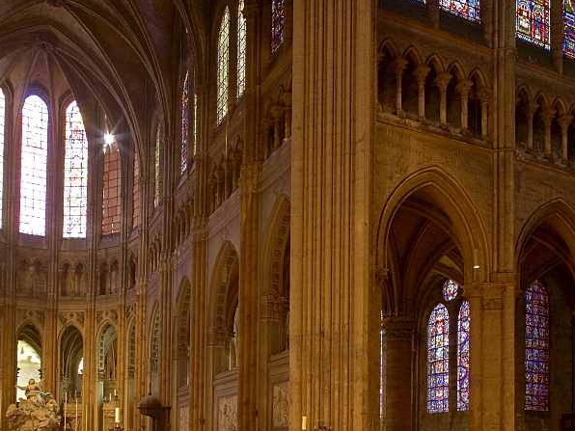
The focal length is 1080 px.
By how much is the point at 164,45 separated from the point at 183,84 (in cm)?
197

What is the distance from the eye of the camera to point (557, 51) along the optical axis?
33698mm

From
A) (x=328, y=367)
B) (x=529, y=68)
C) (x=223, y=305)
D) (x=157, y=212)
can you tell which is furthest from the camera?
(x=157, y=212)

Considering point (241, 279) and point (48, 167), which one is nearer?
point (241, 279)

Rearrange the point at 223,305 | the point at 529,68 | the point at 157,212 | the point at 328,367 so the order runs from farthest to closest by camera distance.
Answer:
the point at 157,212, the point at 223,305, the point at 529,68, the point at 328,367

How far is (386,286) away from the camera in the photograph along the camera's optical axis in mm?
39449

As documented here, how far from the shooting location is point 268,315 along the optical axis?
33868mm

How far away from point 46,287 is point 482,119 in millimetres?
28148

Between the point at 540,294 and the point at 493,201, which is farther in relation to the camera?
the point at 540,294

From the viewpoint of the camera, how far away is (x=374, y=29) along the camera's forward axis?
93.7ft

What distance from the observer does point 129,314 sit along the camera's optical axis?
168 feet

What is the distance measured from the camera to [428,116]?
30864 mm

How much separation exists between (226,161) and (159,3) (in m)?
10.3

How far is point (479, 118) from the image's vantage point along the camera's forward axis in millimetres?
31848

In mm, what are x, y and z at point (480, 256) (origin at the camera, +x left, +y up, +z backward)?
(-5516, -1184, -30828)

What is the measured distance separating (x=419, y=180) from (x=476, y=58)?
4535 mm

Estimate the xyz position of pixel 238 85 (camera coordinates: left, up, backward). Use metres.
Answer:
(1.72, 4.59, -37.91)

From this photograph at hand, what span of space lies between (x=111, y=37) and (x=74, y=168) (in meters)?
8.49

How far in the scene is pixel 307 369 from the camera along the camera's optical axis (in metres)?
27.9

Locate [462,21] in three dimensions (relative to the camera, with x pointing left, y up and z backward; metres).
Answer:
(-5.18, 5.74, -31.97)

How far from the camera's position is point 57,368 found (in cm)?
5223

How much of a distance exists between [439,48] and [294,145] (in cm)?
540
